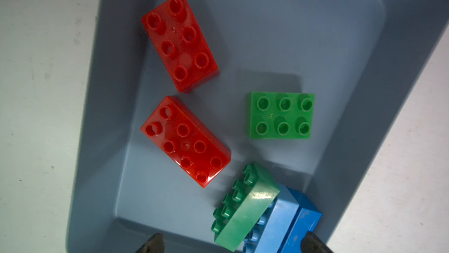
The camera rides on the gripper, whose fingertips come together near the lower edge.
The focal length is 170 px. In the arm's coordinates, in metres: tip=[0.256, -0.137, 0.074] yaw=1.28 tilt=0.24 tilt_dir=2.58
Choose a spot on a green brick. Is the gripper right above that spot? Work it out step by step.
Green brick: pixel (246, 205)
Going straight down, the gripper lands at: (231, 202)
Offset right in the picture ≈ 0.011 m
Offset up in the picture ≈ 0.000 m
Picture right, in the arm's axes = (cos(yaw), sin(yaw)) = (cos(1.28), sin(1.28)) = (0.287, 0.958)
Picture up, in the arm's axes = (-sin(yaw), cos(yaw)) = (-0.958, 0.287)
Move = offset right × picture right + offset up × picture up = 0.011 × (0.287, 0.958) + 0.000 × (-0.958, 0.287) = (0.003, 0.011) m
New position = tip + move = (0.256, -0.137) + (0.003, 0.011) = (0.259, -0.126) m
Length of the move = √(0.003² + 0.011²) = 0.011 m
Lined up (within 0.02 m)? 0.011 < 0.02, so yes
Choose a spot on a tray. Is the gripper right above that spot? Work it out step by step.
Tray: pixel (107, 129)
Going straight down, the gripper lands at: (231, 202)
Offset right in the picture ≈ -0.086 m
Offset up in the picture ≈ 0.055 m
Picture right, in the arm's axes = (cos(yaw), sin(yaw)) = (cos(1.28), sin(1.28)) = (0.287, 0.958)
Picture up, in the arm's axes = (-sin(yaw), cos(yaw)) = (-0.958, 0.287)
Move = offset right × picture right + offset up × picture up = -0.086 × (0.287, 0.958) + 0.055 × (-0.958, 0.287) = (-0.077, -0.067) m
New position = tip + move = (0.256, -0.137) + (-0.077, -0.067) = (0.179, -0.204) m
Length of the move = √((-0.077)² + (-0.067)²) = 0.102 m
Lined up (within 0.02 m)? 0.102 ≥ 0.02, so no
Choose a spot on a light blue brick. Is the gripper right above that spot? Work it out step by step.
Light blue brick: pixel (272, 231)
Going straight down, the gripper lands at: (231, 202)
Offset right in the picture ≈ 0.032 m
Offset up in the picture ≈ -0.024 m
Picture right, in the arm's axes = (cos(yaw), sin(yaw)) = (cos(1.28), sin(1.28)) = (0.287, 0.958)
Picture up, in the arm's axes = (-sin(yaw), cos(yaw)) = (-0.958, 0.287)
Move = offset right × picture right + offset up × picture up = 0.032 × (0.287, 0.958) + (-0.024) × (-0.958, 0.287) = (0.032, 0.024) m
New position = tip + move = (0.256, -0.137) + (0.032, 0.024) = (0.288, -0.113) m
Length of the move = √(0.032² + 0.024²) = 0.040 m
Lined up (within 0.02 m)? 0.040 ≥ 0.02, so no
